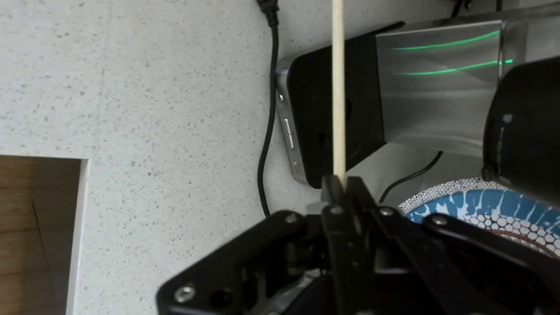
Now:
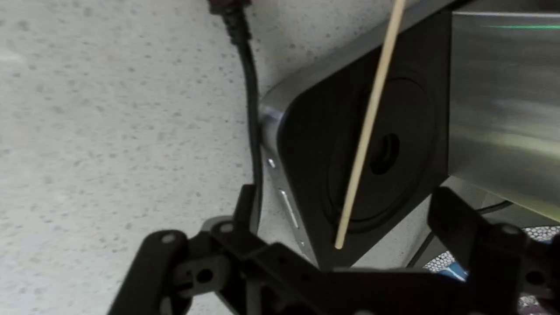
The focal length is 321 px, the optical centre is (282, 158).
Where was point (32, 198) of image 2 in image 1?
[164, 87]
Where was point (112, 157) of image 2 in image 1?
[203, 76]
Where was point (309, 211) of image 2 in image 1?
[301, 130]
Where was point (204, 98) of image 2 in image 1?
[249, 56]
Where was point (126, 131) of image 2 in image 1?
[211, 64]
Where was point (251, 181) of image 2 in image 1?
[266, 115]
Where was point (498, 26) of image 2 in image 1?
[397, 41]
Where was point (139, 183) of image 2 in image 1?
[212, 95]
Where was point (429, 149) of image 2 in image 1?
[370, 118]
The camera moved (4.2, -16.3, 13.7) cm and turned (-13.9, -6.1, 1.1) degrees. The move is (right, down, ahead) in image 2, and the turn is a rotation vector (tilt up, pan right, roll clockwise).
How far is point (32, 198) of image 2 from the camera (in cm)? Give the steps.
In image 1: (164, 87)
Lens distortion: small
Corrected for the turn = (164, 87) rotated by (13.9, 6.1, -1.1) degrees = (191, 5)
Disparity in y = 5 - 198 = -193 px
Pixels from centre = 5 - 158 = -153 px
Depth = (focal length * move down - pixels from centre * move ahead) / disparity = (321 * (-16.3) - (-153) * 13.7) / (-193) = (-5232.3 - (-2096.1)) / (-193) = -3136.2 / (-193) = 16.2 cm
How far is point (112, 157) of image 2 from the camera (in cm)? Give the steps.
In image 1: (203, 76)
Lens distortion: small
Corrected for the turn = (203, 76) rotated by (13.9, 6.1, -1.1) degrees = (230, -10)
Disparity in y = -10 - 157 = -167 px
Pixels from centre = -10 - 158 = -168 px
Depth = (focal length * move down - pixels from centre * move ahead) / disparity = (321 * (-16.3) - (-168) * 13.7) / (-167) = (-5232.3 - (-2301.6)) / (-167) = -2930.7 / (-167) = 17.5 cm
